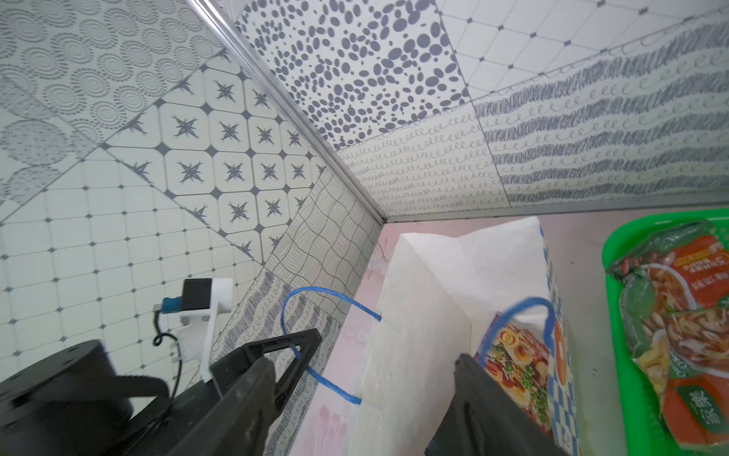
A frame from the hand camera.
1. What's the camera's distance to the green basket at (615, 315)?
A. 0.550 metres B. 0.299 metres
B
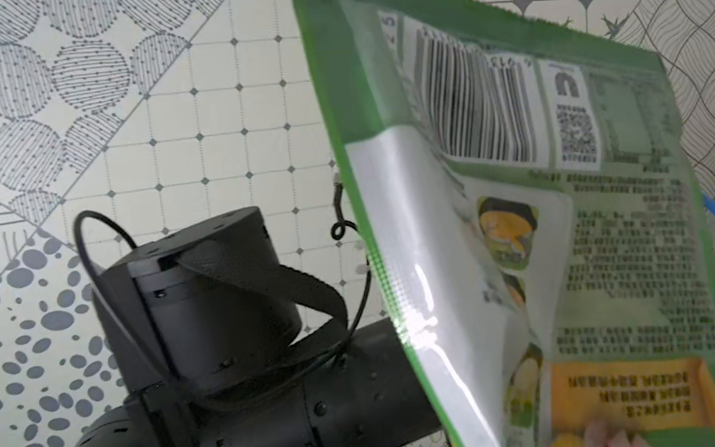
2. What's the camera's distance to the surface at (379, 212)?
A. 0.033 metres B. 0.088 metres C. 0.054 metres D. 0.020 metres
B
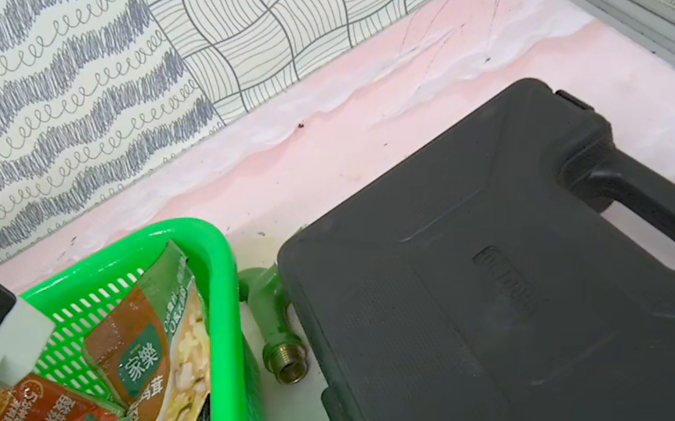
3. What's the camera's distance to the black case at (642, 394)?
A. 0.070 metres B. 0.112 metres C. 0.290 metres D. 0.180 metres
D
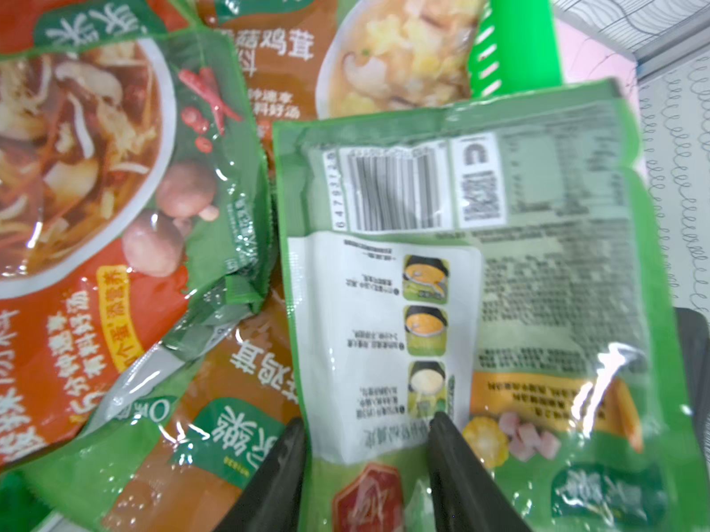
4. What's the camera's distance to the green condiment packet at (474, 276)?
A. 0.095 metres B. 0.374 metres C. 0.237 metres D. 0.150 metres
A
